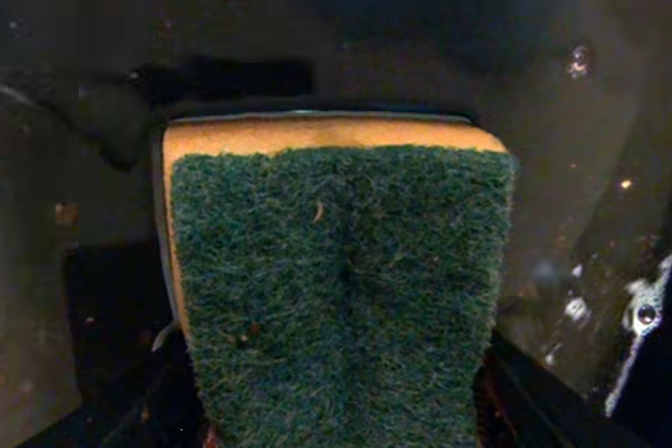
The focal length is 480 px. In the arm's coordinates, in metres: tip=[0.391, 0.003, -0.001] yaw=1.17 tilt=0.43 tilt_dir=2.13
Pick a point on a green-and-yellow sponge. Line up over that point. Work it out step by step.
Green-and-yellow sponge: at (343, 273)
Spot straight below the gripper: (334, 353)
Error right in the picture ≈ -0.003 m
Error up in the picture ≈ 0.023 m
Picture right, in the arm's axes = (cos(yaw), sin(yaw)) = (cos(1.17), sin(1.17)) = (0.390, 0.921)
Picture up, in the arm's axes = (-sin(yaw), cos(yaw)) = (-0.921, 0.390)
Move = error right * picture right + error up * picture up = -0.003 * (0.390, 0.921) + 0.023 * (-0.921, 0.390) = (-0.022, 0.006) m
Goal = tip + move = (0.391, 0.003) + (-0.022, 0.006) = (0.369, 0.009) m
Distance to move = sqrt((-0.022)^2 + 0.006^2) = 0.023 m
Lined up before the move (within 0.02 m)? 0.023 >= 0.02, so no
